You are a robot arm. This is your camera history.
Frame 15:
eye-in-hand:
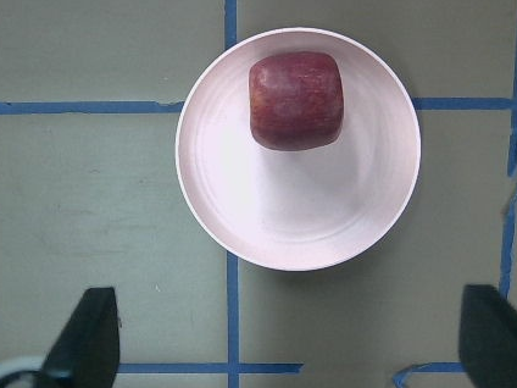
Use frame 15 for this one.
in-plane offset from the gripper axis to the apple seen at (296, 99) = 18 mm to the right, 32 mm up
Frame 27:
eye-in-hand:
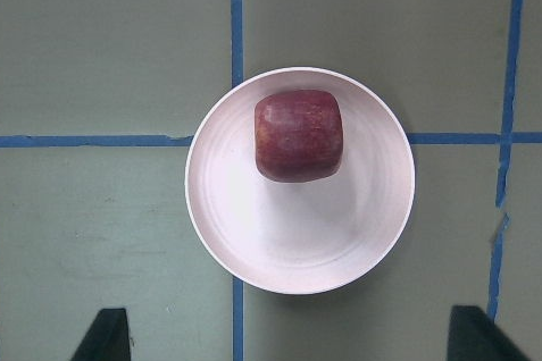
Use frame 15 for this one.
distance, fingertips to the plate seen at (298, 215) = 330 mm
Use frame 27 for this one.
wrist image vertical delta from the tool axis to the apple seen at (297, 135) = 31 mm up
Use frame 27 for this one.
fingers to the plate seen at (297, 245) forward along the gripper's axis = 318 mm
